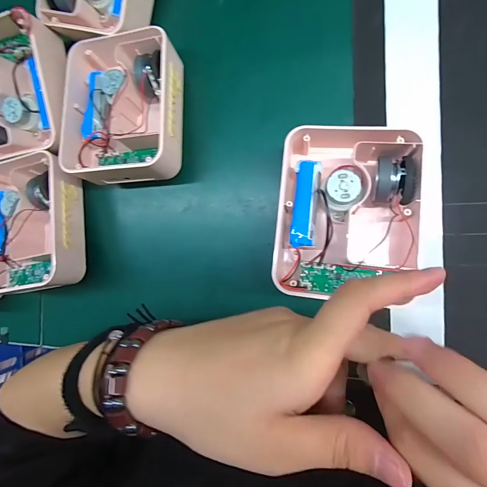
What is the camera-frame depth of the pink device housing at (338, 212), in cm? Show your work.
Edges: (326, 126), (326, 298)
Physical span across the line of sight ≈ 13.4 cm
Span in pixels = 298 − 126 = 172 px
Focal length ≈ 300 px
Distance from the camera = focal length × physical span / span in pixels = 300 × 13.4 / 172 = 23.4 cm
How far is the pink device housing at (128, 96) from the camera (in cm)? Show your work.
Edges: (120, 33), (120, 184)
Physical span across the line of sight ≈ 13.8 cm
Span in pixels = 184 − 33 = 151 px
Distance from the camera = focal length × physical span / span in pixels = 300 × 13.8 / 151 = 27.4 cm
